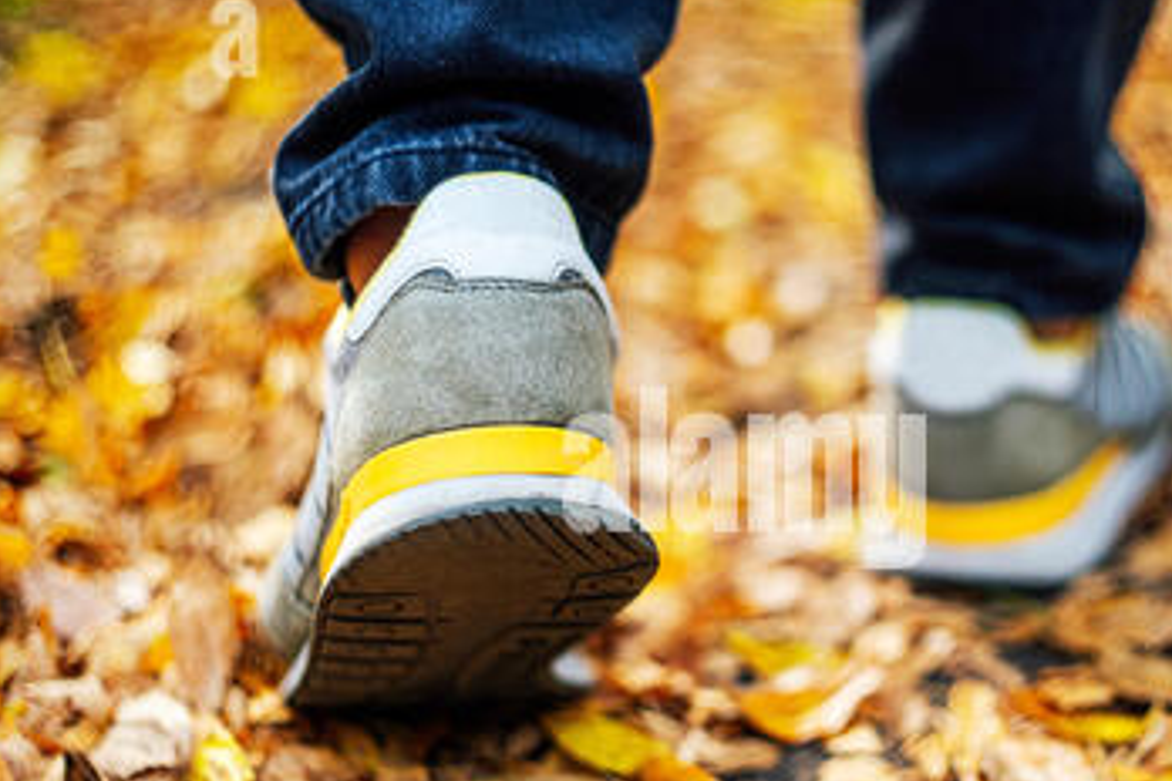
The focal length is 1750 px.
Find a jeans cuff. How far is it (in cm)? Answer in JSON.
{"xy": [409, 186], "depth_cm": 43.4}
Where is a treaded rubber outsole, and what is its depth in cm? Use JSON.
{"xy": [469, 604], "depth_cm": 44.9}
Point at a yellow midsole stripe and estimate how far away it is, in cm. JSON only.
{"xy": [466, 466], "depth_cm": 42.1}
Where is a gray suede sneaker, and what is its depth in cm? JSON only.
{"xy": [463, 466], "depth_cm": 42.1}
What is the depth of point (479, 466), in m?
0.422
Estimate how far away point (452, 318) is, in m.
0.427
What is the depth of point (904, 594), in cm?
63.0
